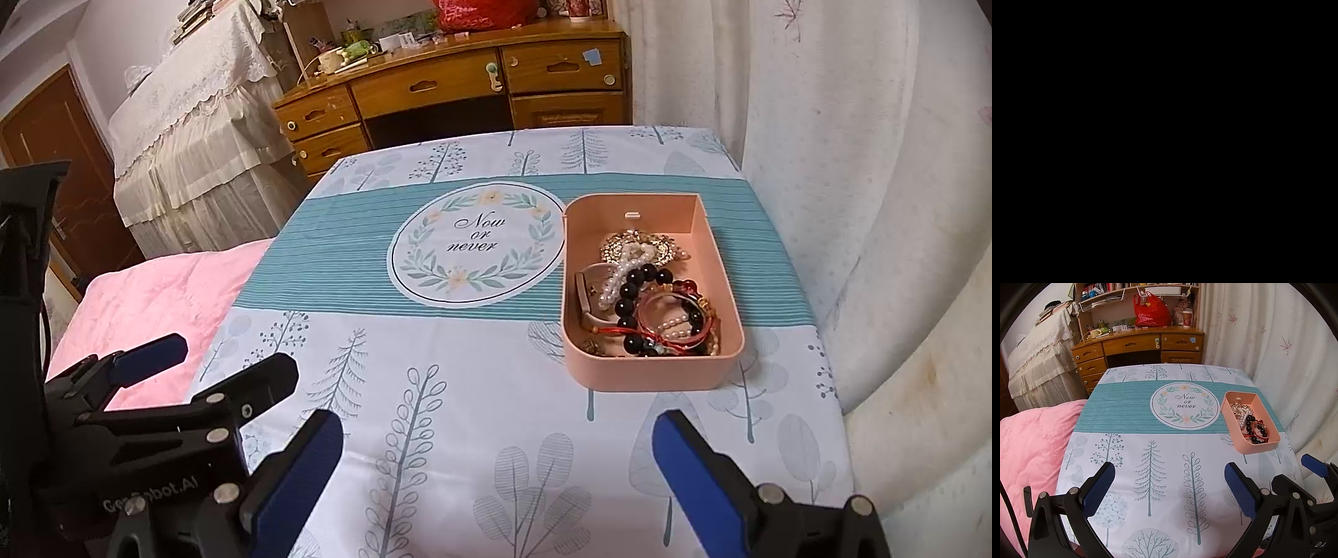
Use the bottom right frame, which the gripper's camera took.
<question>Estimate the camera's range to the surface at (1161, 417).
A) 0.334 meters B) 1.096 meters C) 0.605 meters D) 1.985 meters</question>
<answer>A</answer>
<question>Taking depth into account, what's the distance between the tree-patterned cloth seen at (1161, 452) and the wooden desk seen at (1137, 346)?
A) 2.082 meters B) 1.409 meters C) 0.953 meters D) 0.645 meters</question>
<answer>C</answer>
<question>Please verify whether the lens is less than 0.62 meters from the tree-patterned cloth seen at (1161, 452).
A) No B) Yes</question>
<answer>B</answer>
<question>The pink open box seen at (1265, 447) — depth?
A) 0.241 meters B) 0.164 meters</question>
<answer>A</answer>
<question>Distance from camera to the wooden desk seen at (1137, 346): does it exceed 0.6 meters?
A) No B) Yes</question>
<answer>B</answer>
